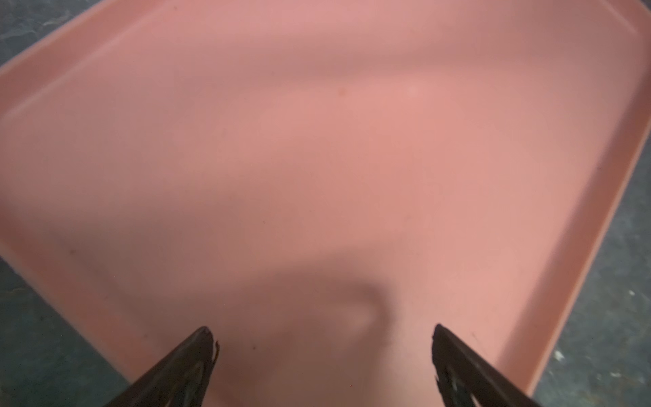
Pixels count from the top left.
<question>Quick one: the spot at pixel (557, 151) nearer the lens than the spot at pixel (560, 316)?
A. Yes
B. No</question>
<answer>B</answer>
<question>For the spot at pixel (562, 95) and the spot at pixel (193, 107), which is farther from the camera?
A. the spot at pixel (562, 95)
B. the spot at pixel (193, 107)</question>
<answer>A</answer>
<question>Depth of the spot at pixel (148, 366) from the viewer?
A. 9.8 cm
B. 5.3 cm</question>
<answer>A</answer>
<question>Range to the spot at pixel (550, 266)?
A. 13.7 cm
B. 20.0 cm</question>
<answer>A</answer>
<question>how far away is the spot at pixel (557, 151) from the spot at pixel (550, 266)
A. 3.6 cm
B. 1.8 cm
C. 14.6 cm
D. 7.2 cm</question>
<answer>D</answer>
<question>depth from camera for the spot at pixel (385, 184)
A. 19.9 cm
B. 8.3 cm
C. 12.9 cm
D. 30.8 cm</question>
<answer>C</answer>
